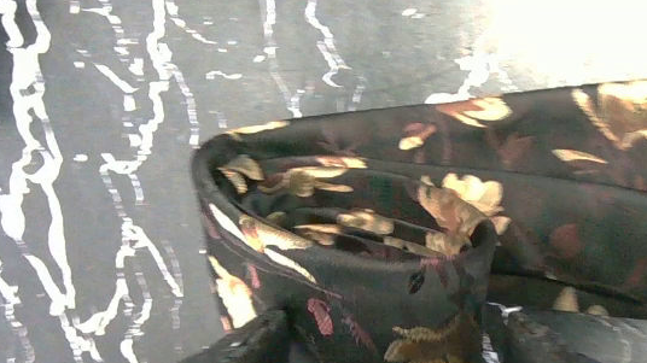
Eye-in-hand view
The coil at (383, 268) sits 12cm from the camera.
